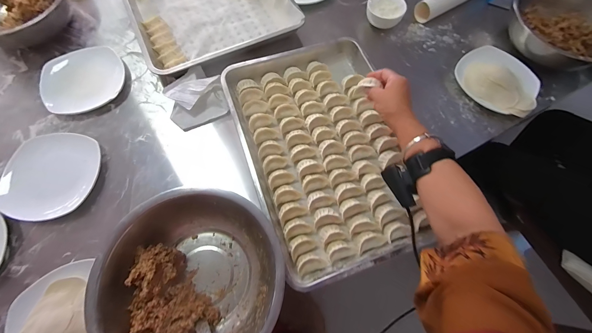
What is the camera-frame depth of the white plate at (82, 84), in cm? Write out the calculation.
Edge pixels: (40, 79), (125, 79)
Actual span across the line of sight ≈ 19.9 cm
Span in the image = 125 - 40 = 85 px
Focal length ≈ 260 px
Distance from the camera = focal length * actual span / span in the image = 260 * 19.9 / 85 = 60.9 cm
